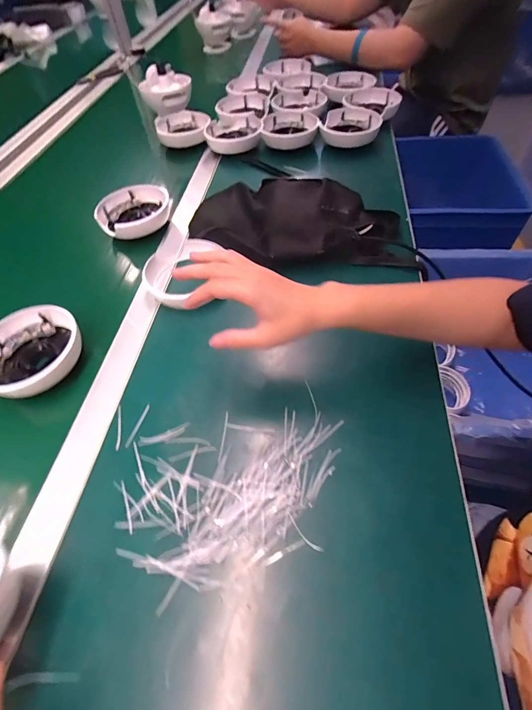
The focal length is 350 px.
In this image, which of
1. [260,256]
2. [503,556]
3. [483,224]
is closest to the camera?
[503,556]

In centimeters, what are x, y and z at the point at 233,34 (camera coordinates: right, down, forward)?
(-12.5, -125.6, 137.2)

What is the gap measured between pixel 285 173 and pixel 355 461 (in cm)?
55.6

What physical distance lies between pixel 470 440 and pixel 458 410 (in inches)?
10.10

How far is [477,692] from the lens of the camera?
22.7 centimetres

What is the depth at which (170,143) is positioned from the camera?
73.9 centimetres

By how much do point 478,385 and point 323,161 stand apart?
2.038 ft

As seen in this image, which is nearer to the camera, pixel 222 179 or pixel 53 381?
pixel 53 381

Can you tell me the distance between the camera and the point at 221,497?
31.6 centimetres

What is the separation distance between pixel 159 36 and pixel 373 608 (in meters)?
1.687

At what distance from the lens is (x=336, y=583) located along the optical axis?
275mm

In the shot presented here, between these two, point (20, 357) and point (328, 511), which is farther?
point (20, 357)

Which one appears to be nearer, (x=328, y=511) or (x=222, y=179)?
(x=328, y=511)

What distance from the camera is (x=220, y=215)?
0.526 m

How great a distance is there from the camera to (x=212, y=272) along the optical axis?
12.48 inches

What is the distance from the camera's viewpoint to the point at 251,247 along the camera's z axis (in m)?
0.486

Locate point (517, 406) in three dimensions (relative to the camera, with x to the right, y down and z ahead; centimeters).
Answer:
(58.5, 12.0, 81.4)

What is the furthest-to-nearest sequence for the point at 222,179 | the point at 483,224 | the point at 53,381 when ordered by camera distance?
the point at 483,224
the point at 222,179
the point at 53,381

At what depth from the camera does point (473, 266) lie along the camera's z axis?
2.509 feet

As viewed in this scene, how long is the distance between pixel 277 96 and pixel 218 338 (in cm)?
76.1

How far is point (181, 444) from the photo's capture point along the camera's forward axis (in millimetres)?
351

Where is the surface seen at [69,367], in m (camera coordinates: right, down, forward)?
(-0.233, 0.015, 0.415)

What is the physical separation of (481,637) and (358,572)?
8.7 centimetres
